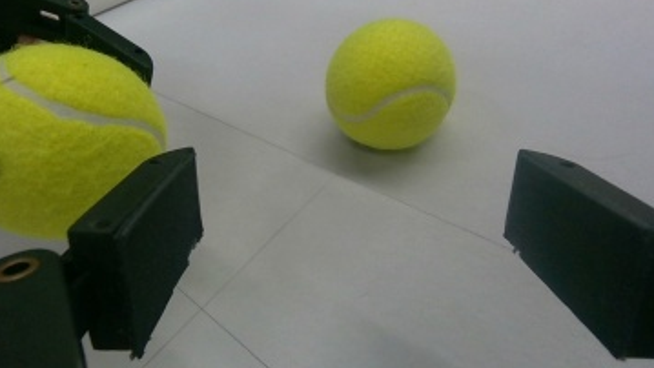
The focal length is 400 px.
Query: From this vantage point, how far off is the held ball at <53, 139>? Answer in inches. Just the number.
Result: 4.4
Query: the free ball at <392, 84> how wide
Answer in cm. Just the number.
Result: 6.2
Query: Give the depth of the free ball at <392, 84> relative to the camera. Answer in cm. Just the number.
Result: 17.7
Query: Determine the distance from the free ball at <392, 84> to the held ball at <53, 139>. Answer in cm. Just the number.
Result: 13.0
